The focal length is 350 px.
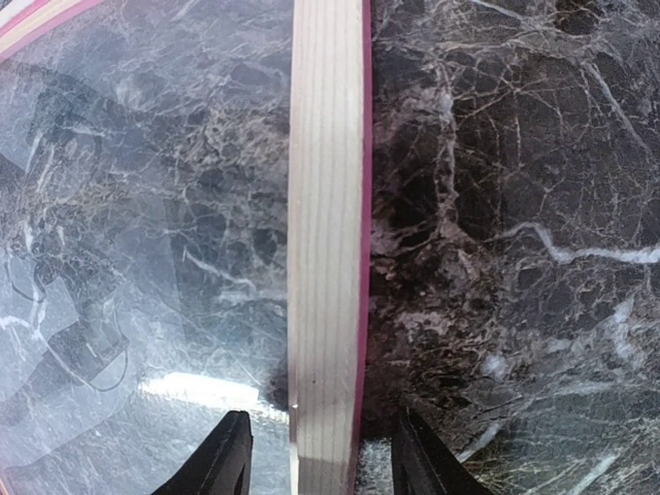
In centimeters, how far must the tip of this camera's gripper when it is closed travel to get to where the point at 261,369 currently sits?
2.6

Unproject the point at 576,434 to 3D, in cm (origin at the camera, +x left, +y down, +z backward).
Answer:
(-8.3, 6.0, -8.2)

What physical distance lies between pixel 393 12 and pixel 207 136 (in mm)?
67

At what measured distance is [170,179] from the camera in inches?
4.16

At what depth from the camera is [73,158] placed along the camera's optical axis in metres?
0.117

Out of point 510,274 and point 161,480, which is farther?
point 161,480

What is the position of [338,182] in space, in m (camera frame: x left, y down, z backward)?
(-0.004, -0.014, -0.072)

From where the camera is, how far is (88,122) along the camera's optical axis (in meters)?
0.113

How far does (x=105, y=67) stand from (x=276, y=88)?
0.078 m

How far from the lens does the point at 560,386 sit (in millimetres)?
83

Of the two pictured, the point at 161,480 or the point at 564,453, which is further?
the point at 161,480

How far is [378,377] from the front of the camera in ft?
0.315

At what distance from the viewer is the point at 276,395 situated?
0.342ft

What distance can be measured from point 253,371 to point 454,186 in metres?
0.081

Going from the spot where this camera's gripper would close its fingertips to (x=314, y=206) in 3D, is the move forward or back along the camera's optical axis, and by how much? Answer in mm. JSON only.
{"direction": "back", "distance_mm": 20}

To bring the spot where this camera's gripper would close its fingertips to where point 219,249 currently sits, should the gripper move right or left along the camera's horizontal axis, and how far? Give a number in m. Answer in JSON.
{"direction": "left", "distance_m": 0.031}

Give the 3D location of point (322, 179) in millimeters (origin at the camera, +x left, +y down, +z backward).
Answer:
(0, -14, -73)

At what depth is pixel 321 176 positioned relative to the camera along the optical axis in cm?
7.3

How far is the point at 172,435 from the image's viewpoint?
0.118 metres

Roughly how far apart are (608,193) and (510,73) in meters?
0.043

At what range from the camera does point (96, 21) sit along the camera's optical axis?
109mm

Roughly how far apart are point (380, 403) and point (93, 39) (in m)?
0.177

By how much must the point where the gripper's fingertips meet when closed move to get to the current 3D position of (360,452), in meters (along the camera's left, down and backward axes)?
(-0.012, 0.013, -0.006)

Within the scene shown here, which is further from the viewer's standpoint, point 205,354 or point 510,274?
point 205,354
